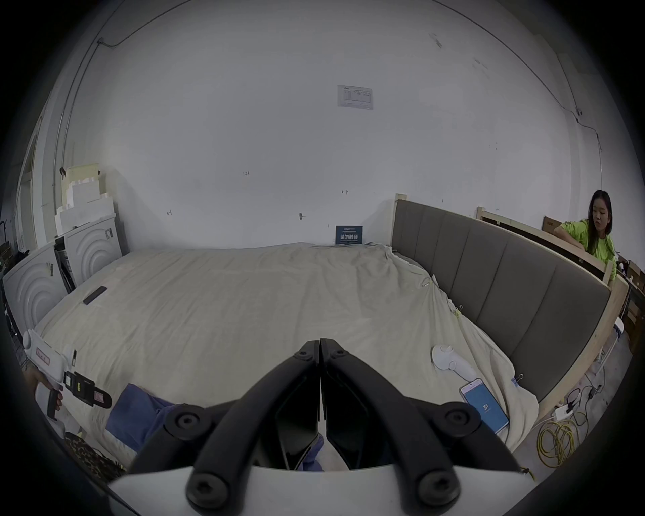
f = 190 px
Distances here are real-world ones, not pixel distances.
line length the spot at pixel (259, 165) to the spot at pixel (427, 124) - 117.0 centimeters.
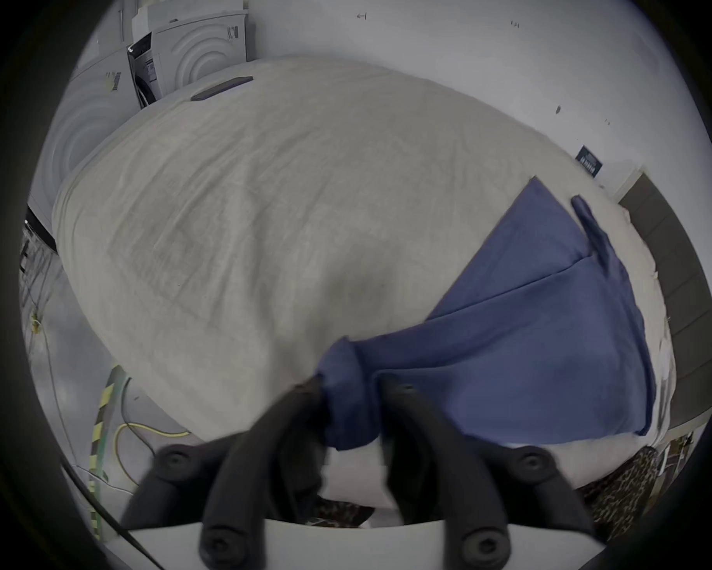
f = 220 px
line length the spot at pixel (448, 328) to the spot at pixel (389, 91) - 49.3 centimeters.
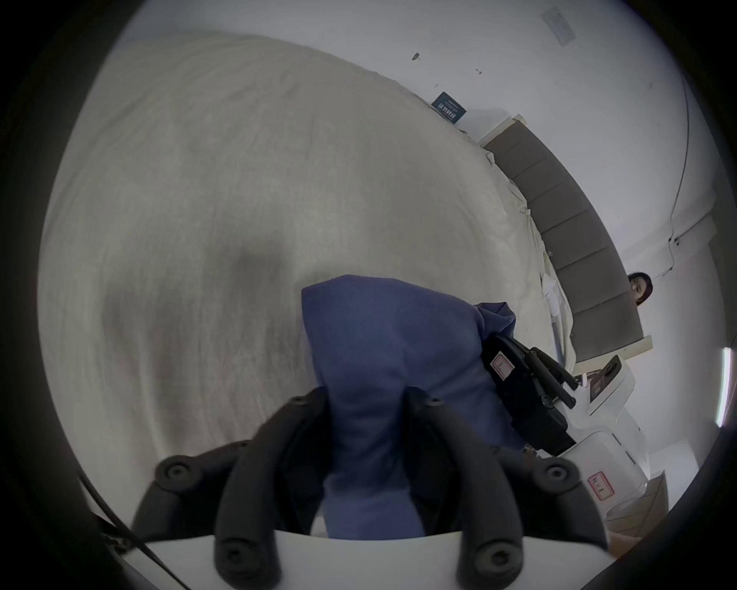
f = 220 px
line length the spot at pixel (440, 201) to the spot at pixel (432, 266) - 13.2 centimeters.
